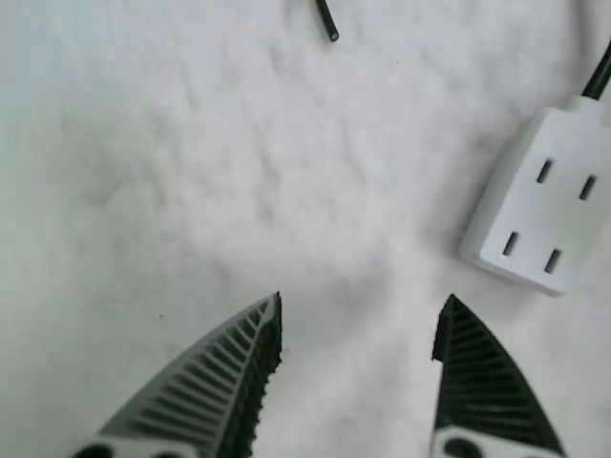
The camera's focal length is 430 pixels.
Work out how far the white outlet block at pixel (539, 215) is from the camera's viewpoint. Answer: 12.1 cm
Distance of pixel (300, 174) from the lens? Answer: 15.4 cm
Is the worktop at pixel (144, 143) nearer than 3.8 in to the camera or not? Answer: No
